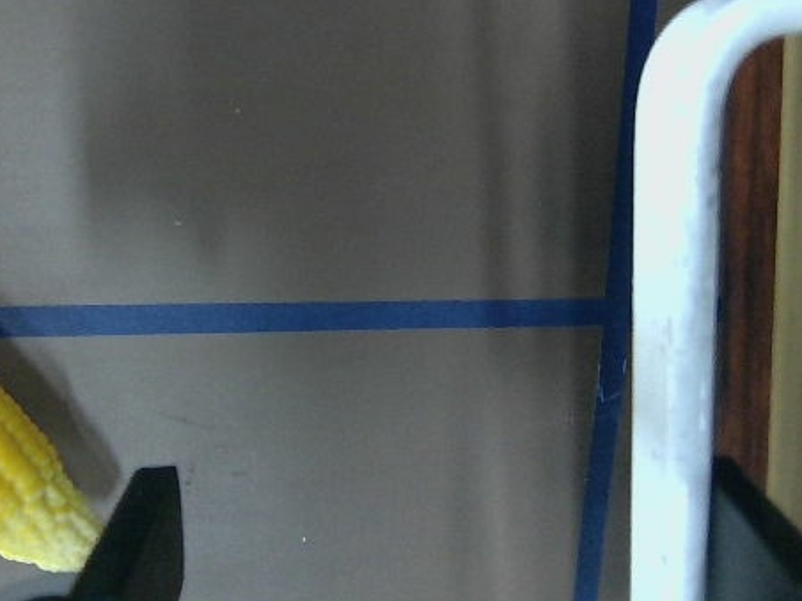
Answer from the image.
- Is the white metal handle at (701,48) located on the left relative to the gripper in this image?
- Nope
